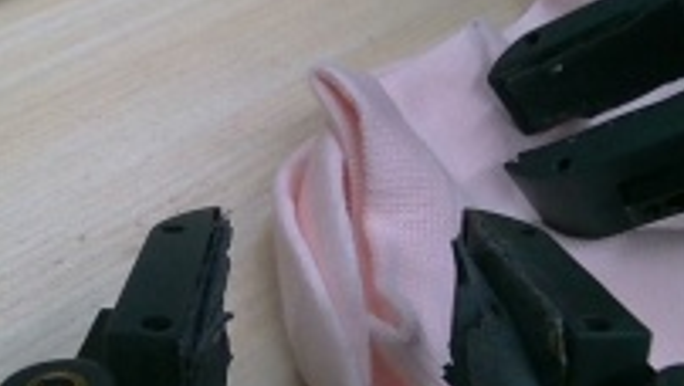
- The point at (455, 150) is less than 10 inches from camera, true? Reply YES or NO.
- YES
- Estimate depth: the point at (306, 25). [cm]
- 18.7 centimetres
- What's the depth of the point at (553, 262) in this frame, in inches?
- 3.3 inches
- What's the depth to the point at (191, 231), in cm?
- 9.3 centimetres
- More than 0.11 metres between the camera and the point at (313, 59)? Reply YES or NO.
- YES
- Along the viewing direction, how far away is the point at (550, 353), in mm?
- 74 millimetres
